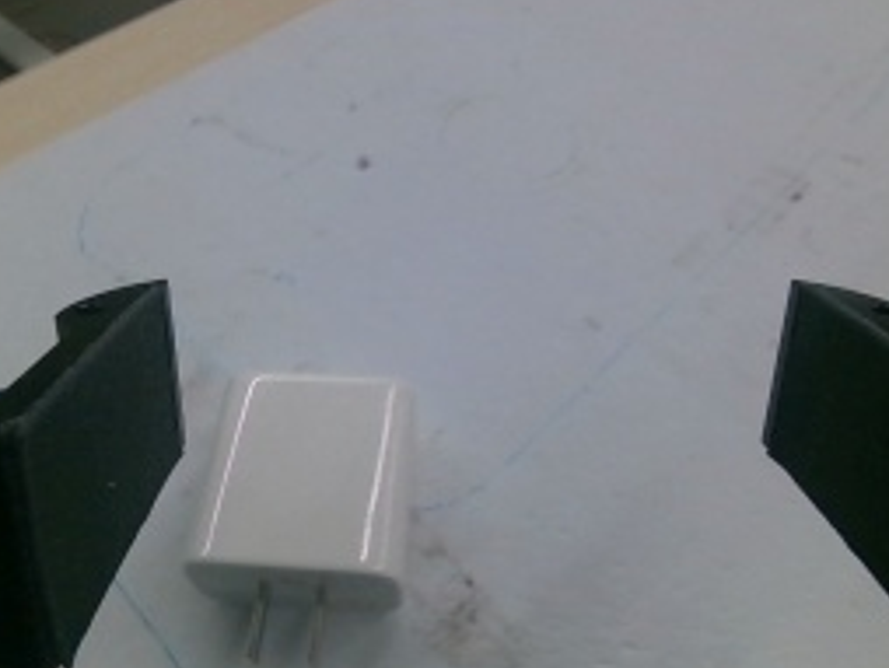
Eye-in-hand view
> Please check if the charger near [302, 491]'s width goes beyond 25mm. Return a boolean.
true
